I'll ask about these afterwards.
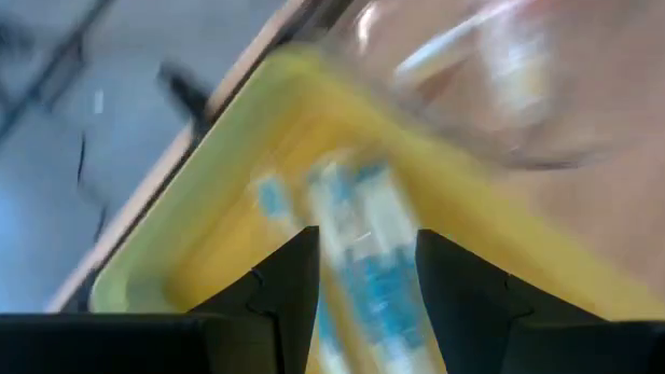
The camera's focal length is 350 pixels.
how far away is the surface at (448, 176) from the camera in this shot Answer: 8.8 inches
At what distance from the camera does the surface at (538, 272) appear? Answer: 8.2 inches
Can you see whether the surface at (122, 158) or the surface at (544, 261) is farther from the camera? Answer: the surface at (122, 158)
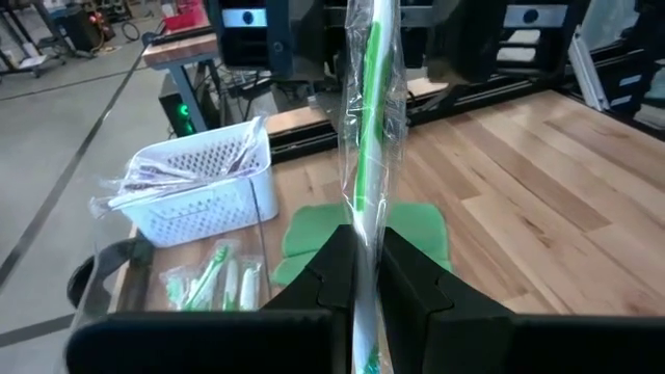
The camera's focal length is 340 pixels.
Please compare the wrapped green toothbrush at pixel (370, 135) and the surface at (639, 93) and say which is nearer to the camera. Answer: the wrapped green toothbrush at pixel (370, 135)
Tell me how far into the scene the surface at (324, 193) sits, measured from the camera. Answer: 19.5 inches
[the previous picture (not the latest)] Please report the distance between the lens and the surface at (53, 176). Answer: 43.9 inches
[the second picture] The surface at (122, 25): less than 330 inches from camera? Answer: yes
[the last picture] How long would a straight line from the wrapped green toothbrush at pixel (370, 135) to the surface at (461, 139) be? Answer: 18.9 inches
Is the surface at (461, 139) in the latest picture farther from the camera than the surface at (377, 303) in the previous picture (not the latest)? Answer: yes
